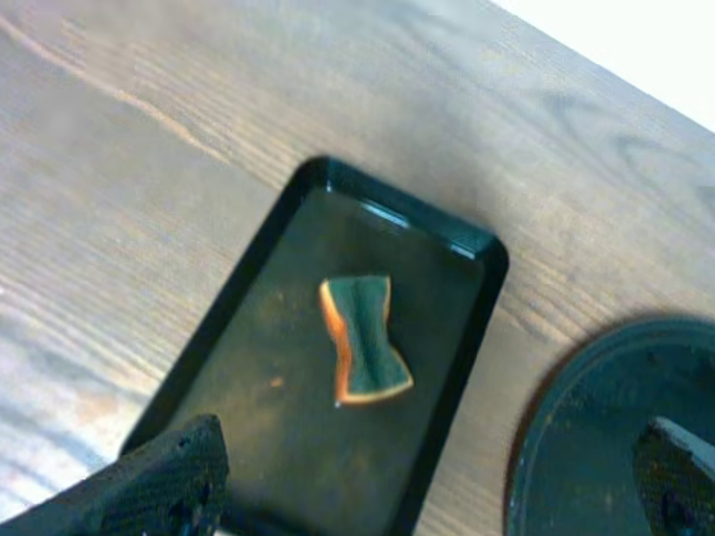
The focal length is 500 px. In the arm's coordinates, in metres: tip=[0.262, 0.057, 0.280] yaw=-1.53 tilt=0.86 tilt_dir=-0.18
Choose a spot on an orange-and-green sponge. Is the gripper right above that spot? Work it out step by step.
Orange-and-green sponge: at (362, 341)
Where the gripper would land: (328, 456)
Error right in the image ~ 0.016 m
Error up in the image ~ 0.078 m
Image right, in the arm's axes = (cos(yaw), sin(yaw)) = (cos(-1.53), sin(-1.53)) = (0.041, -0.999)
Image up, in the arm's axes = (-sin(yaw), cos(yaw)) = (0.999, 0.041)
Move = error right * image right + error up * image up = 0.016 * (0.041, -0.999) + 0.078 * (0.999, 0.041) = (0.079, -0.013) m
Goal = tip + move = (0.262, 0.057) + (0.079, -0.013) = (0.341, 0.044) m
Length of the move = sqrt(0.079**2 + (-0.013)**2) = 0.080 m
Lined up (within 0.02 m)? 0.080 >= 0.02, so no
